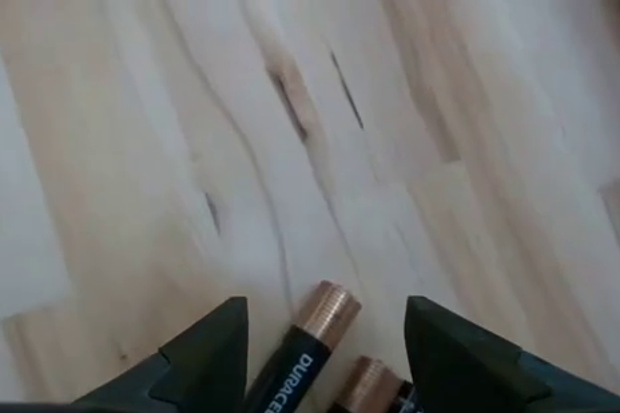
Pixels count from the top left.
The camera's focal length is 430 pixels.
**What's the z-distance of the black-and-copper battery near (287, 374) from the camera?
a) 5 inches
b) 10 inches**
a) 5 inches

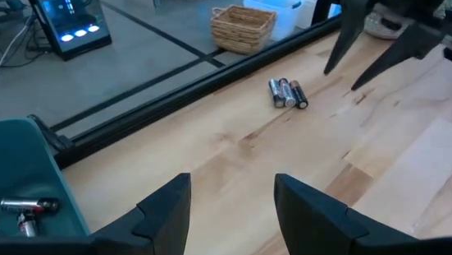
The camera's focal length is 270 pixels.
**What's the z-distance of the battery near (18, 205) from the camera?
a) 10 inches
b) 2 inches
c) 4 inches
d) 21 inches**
a) 10 inches

